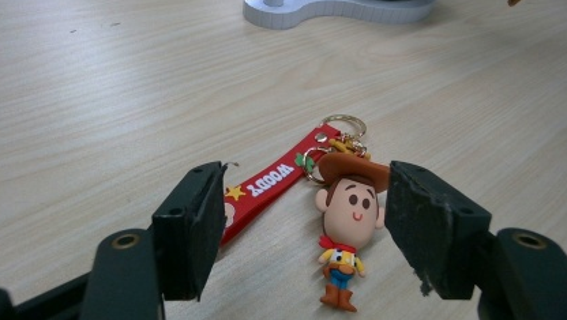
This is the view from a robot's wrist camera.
The cowboy keychain @ (346, 225) has a depth from the camera of 13cm.
The estimated distance from pixel (255, 266) to the cowboy keychain @ (346, 225) is 5cm.
Between pixel (255, 266) and pixel (206, 179), the nearer to the camera turns out to be pixel (206, 179).
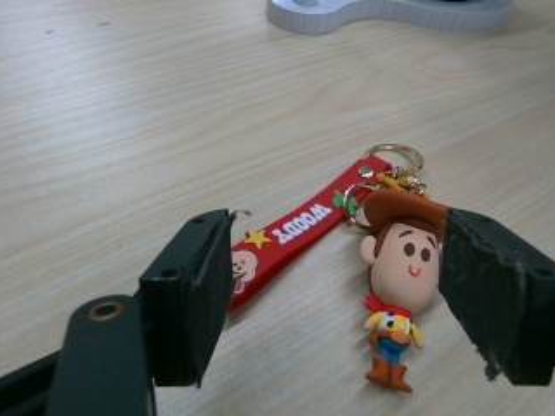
Pixel (328, 302) has a depth from the camera of 14cm.
The estimated distance from the keychain @ (403, 267) to the red strap @ (300, 229) is 4cm.
Between the red strap @ (300, 229) and the keychain @ (403, 267), the nearer to the camera turns out to be the keychain.
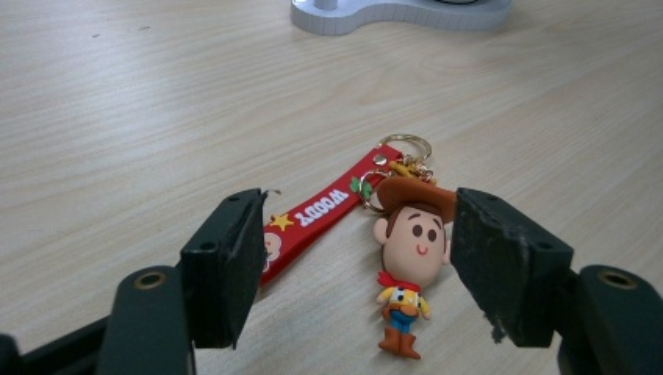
Pixel (66, 96) has a depth from the camera of 20cm.
The estimated distance from the keychain @ (405, 258) to pixel (66, 96) is 21cm.
Between pixel (169, 185) and the keychain @ (405, 258), the nearer to the camera turns out to be the keychain @ (405, 258).
